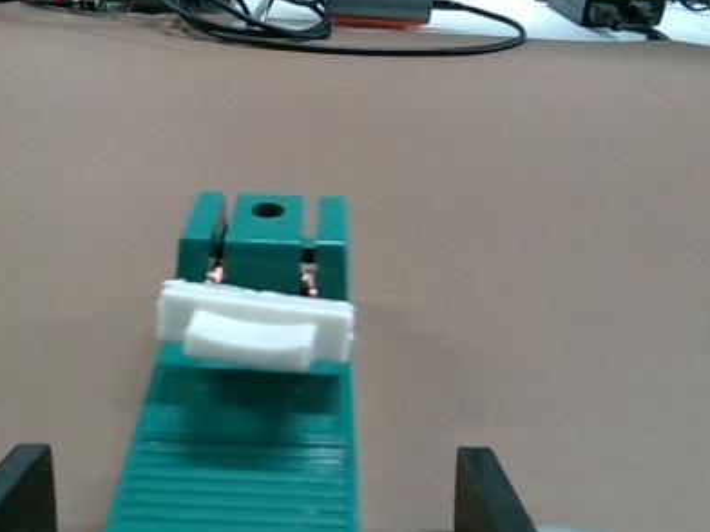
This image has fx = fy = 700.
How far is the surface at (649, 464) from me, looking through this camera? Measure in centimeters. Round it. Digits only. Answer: 18
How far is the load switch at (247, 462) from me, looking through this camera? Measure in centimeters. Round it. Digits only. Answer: 13
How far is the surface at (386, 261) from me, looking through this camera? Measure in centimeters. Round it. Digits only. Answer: 26
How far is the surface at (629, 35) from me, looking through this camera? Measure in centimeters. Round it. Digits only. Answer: 66
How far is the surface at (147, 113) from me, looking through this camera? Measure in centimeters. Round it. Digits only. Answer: 37
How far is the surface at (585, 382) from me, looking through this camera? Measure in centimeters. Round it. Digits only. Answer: 21
